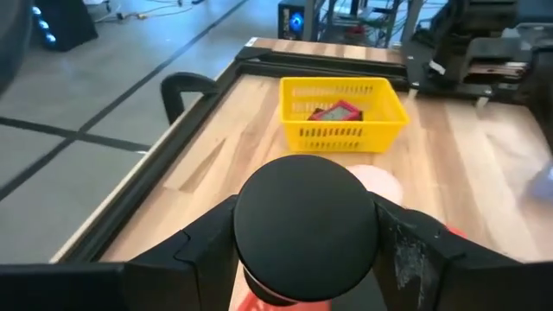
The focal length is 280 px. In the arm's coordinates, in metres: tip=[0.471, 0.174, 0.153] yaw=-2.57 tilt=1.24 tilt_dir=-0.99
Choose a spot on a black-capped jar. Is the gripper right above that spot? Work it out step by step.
Black-capped jar: pixel (308, 226)
Going straight down, the gripper lands at: (304, 207)
Gap right in the picture: about -0.001 m
Gap up in the picture: about -0.020 m
Picture right, in the arm's axes = (cos(yaw), sin(yaw)) = (cos(-2.57), sin(-2.57)) = (-0.841, -0.541)
Picture up, in the arm's axes = (-sin(yaw), cos(yaw)) = (0.541, -0.841)
Move = gap right * picture right + gap up * picture up = -0.001 * (-0.841, -0.541) + (-0.020) * (0.541, -0.841) = (-0.010, 0.017) m
Target = tip + move = (0.471, 0.174) + (-0.010, 0.017) = (0.461, 0.191) m
Distance to move = sqrt((-0.010)^2 + 0.017^2) = 0.01972 m
Lined up (within 0.02 m)? 0.01972 < 0.02, so yes
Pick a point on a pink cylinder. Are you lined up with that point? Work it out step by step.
Pink cylinder: pixel (375, 183)
Going straight down, the gripper lands at: (304, 207)
Gap right in the picture: about 0.056 m
Gap up in the picture: about 0.066 m
Picture right, in the arm's axes = (cos(yaw), sin(yaw)) = (cos(-2.57), sin(-2.57)) = (-0.841, -0.541)
Picture up, in the arm's axes = (-sin(yaw), cos(yaw)) = (0.541, -0.841)
Move = gap right * picture right + gap up * picture up = 0.056 * (-0.841, -0.541) + 0.066 * (0.541, -0.841) = (-0.011, -0.086) m
Target = tip + move = (0.471, 0.174) + (-0.011, -0.086) = (0.460, 0.088) m
Distance to move = sqrt((-0.011)^2 + (-0.086)^2) = 0.087 m
Lined up (within 0.02 m)? 0.087 >= 0.02, so no
